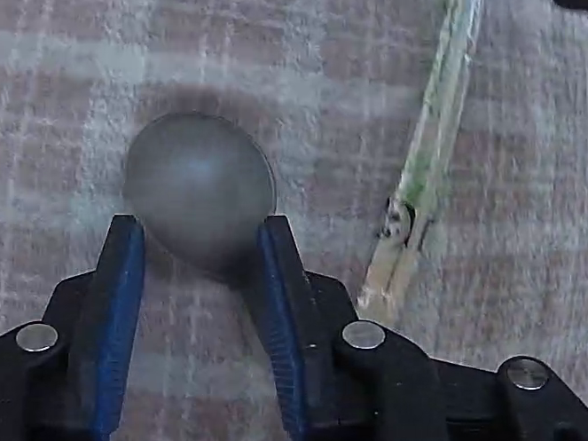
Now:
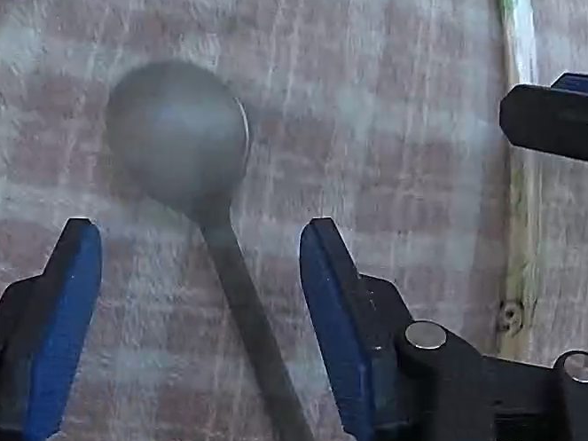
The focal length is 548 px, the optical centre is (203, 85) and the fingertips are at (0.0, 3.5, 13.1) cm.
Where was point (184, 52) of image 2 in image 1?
out of view
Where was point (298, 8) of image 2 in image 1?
out of view
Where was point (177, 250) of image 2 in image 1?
[134, 91]
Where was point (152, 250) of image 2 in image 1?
[108, 91]
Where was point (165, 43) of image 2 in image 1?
out of view
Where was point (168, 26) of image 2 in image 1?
out of view
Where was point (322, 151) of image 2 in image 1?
out of view
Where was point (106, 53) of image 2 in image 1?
out of view
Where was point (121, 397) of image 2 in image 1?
[77, 251]
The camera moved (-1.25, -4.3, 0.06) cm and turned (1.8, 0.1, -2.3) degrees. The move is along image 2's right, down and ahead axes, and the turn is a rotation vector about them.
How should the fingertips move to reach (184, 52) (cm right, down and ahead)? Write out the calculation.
Same point in image 1: out of view, so can't triangulate
Estimated depth ≈ 16.8 cm
Right of the camera = (x - centre x) * depth / focal length = (184 - 203) * 16.8 / 548 = -0.6 cm
Down from the camera = (y - centre y) * depth / focal length = (52 - 85) * 16.8 / 548 = -1.0 cm
Offset = (right, down, depth) - fingertips = (-0.6, -1.0, 16.8) - (0.0, 3.5, 13.1) = (-0.6, -4.5, 3.7) cm
Between the fingers? no
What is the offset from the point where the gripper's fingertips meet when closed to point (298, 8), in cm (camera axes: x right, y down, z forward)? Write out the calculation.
Same point in image 1: out of view, so can't triangulate
Estimated depth ≈ 17.9 cm
Right of the camera = (x - centre x) * depth / focal length = (298 - 203) * 17.9 / 548 = 3.1 cm
Down from the camera = (y - centre y) * depth / focal length = (8 - 85) * 17.9 / 548 = -2.5 cm
Offset = (right, down, depth) - fingertips = (3.1, -2.5, 17.9) - (0.0, 3.5, 13.1) = (3.1, -6.0, 4.8) cm
Between the fingers? no
